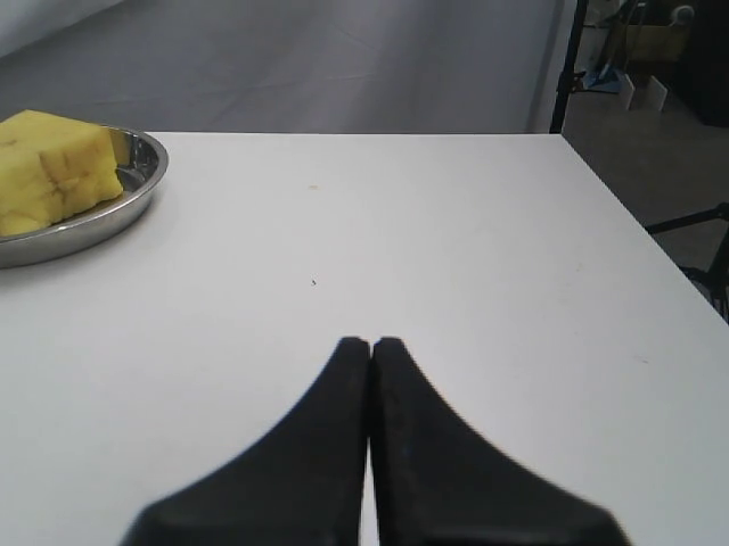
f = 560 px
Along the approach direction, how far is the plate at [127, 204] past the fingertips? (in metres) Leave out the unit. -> 0.335
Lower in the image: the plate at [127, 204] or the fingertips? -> the fingertips
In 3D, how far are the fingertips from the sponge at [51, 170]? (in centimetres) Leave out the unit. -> 42.5
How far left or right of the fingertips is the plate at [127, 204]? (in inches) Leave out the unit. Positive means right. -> -7.3
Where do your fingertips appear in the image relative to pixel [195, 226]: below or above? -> below
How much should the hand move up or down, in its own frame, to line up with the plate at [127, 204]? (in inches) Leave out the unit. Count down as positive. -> 1.9
